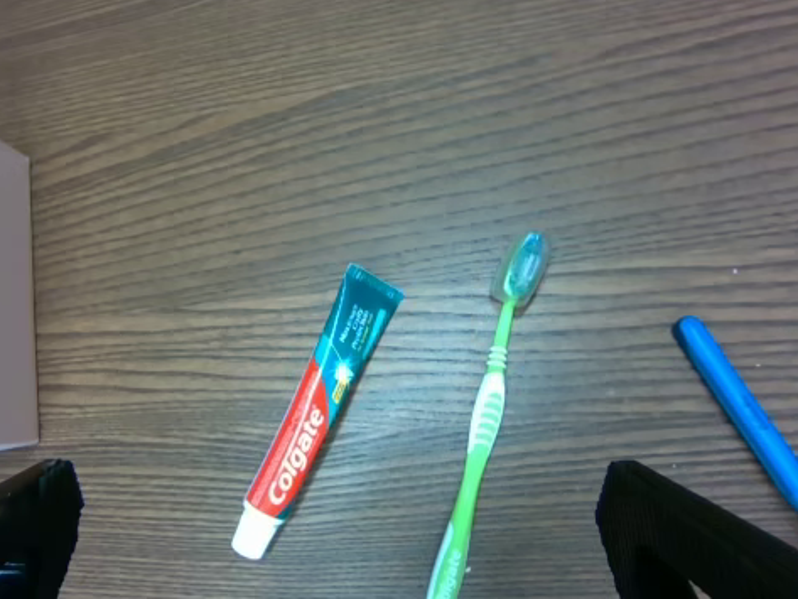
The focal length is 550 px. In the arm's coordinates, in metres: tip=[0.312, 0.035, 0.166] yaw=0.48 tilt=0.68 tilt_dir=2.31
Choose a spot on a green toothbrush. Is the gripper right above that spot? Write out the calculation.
Green toothbrush: pixel (522, 270)
Where the gripper would land: (408, 448)
Offset right in the picture: about 0.056 m
Offset up in the picture: about 0.079 m
Picture right, in the arm's axes = (cos(yaw), sin(yaw)) = (cos(0.48), sin(0.48)) = (0.887, 0.462)
Picture up, in the arm's axes = (-sin(yaw), cos(yaw)) = (-0.462, 0.887)
Move = offset right * picture right + offset up * picture up = 0.056 * (0.887, 0.462) + 0.079 * (-0.462, 0.887) = (0.013, 0.096) m
New position = tip + move = (0.312, 0.035) + (0.013, 0.096) = (0.325, 0.131) m
Distance to move = sqrt(0.013^2 + 0.096^2) = 0.097 m
Lined up (within 0.02 m)? 0.097 >= 0.02, so no
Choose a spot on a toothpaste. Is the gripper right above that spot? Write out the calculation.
Toothpaste: pixel (366, 301)
Where the gripper would land: (408, 448)
Offset right in the picture: about -0.018 m
Offset up in the picture: about 0.070 m
Picture right, in the arm's axes = (cos(yaw), sin(yaw)) = (cos(0.48), sin(0.48)) = (0.887, 0.462)
Picture up, in the arm's axes = (-sin(yaw), cos(yaw)) = (-0.462, 0.887)
Move = offset right * picture right + offset up * picture up = -0.018 * (0.887, 0.462) + 0.070 * (-0.462, 0.887) = (-0.048, 0.054) m
New position = tip + move = (0.312, 0.035) + (-0.048, 0.054) = (0.264, 0.089) m
Distance to move = sqrt((-0.048)^2 + 0.054^2) = 0.072 m
Lined up (within 0.02 m)? 0.072 >= 0.02, so no
